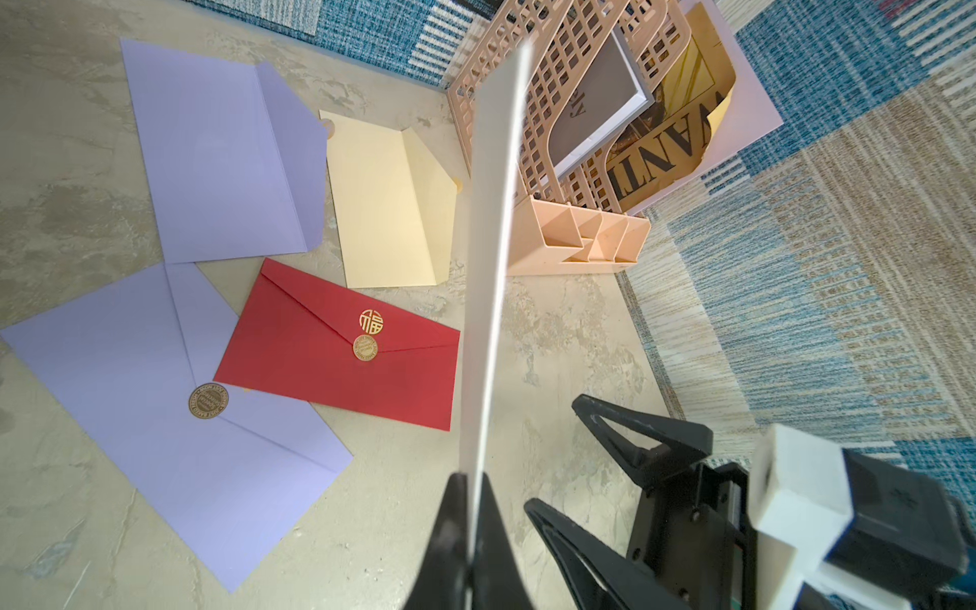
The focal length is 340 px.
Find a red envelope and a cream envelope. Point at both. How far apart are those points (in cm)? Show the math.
Red envelope: pixel (290, 354), depth ≈ 30.3 cm
Cream envelope: pixel (394, 191), depth ≈ 43.5 cm
Offset across the image ≈ 18.4 cm
Depth offset = 43.5 - 30.3 = 13.2 cm
Total distance = √(offset across the image² + depth offset²) = √(18.4² + 13.2²) = 22.6 cm
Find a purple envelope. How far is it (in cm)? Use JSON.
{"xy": [232, 138], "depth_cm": 33.9}
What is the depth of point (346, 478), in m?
0.296
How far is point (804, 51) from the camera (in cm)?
49.3
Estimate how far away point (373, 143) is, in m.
0.443
